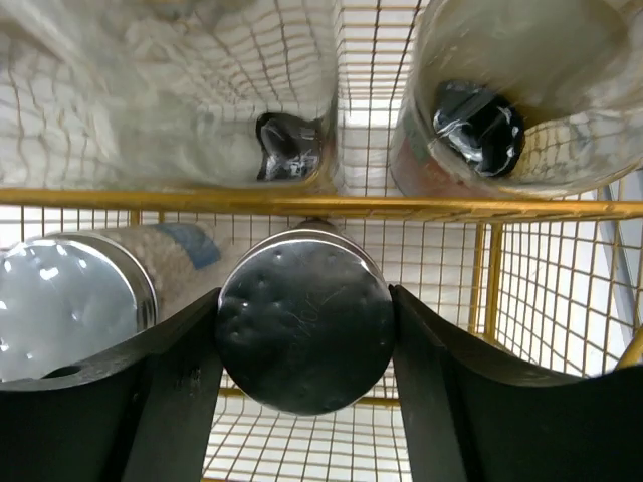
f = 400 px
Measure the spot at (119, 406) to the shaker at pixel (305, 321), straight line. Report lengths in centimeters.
~6.0 centimeters
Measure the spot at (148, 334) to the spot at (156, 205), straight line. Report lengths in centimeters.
~3.8 centimeters
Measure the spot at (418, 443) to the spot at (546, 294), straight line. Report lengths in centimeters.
~23.0 centimeters
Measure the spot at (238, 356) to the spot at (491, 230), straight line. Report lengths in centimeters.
~22.7 centimeters
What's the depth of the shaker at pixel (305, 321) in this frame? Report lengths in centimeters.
It's about 12.1 centimeters away.
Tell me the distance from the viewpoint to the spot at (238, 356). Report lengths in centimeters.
Depth: 12.2 centimeters.
